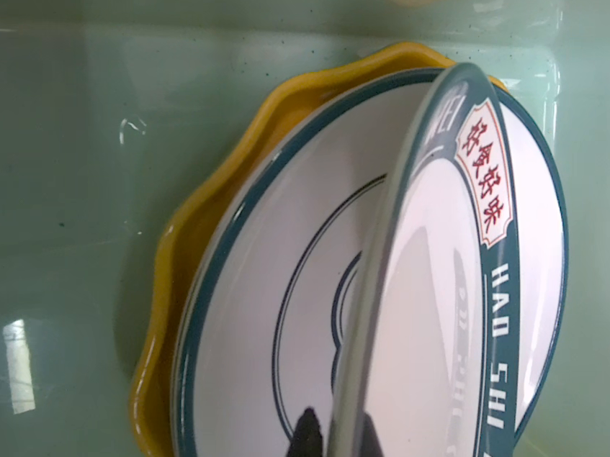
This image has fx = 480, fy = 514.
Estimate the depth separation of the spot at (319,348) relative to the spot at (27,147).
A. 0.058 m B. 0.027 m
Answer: B
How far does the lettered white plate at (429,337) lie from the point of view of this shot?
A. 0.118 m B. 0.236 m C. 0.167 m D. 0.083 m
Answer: C
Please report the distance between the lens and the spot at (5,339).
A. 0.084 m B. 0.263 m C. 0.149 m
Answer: C
